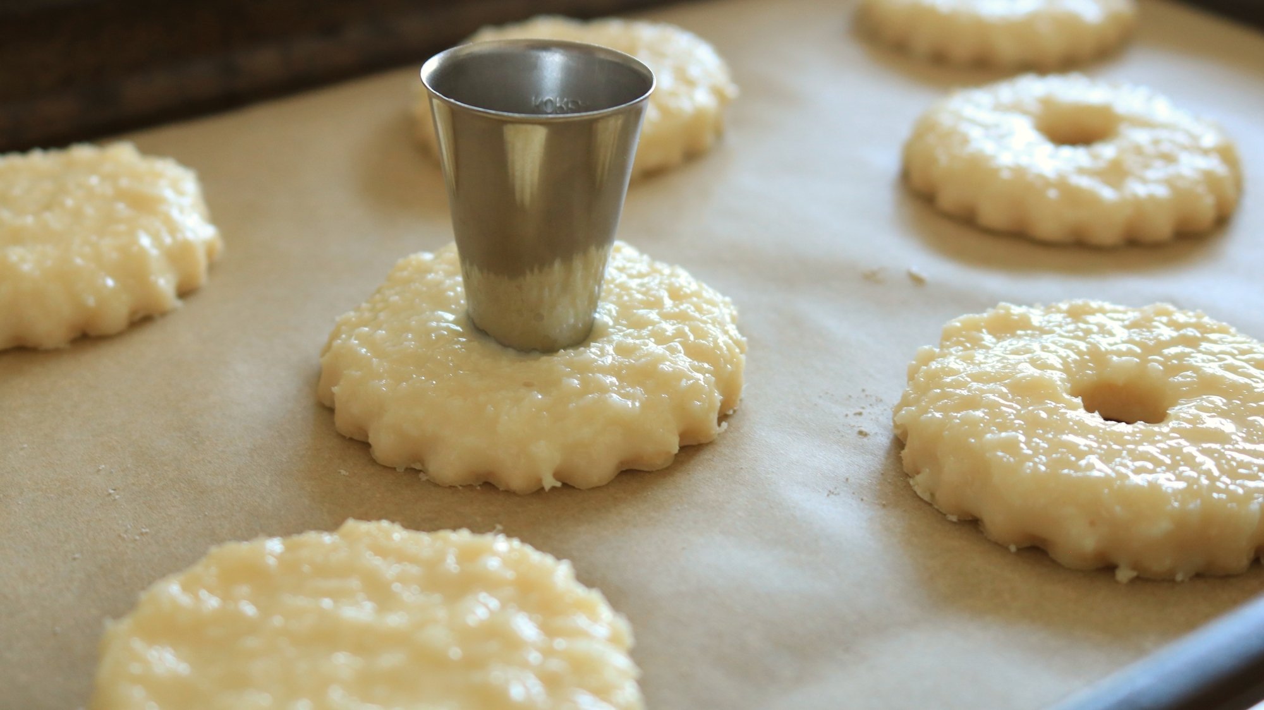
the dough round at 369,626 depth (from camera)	9 inches.
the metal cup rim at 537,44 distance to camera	11 inches.
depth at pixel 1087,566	11 inches.
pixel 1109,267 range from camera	13 inches.
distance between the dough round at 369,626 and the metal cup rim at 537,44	4 inches.
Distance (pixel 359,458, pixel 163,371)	2 inches.
